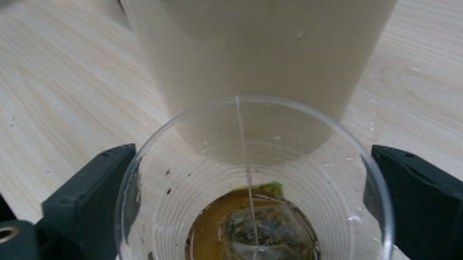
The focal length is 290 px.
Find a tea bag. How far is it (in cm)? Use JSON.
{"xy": [279, 256], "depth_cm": 11.6}
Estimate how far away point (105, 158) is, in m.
0.084
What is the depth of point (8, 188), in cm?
19.5
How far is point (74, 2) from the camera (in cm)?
33.9
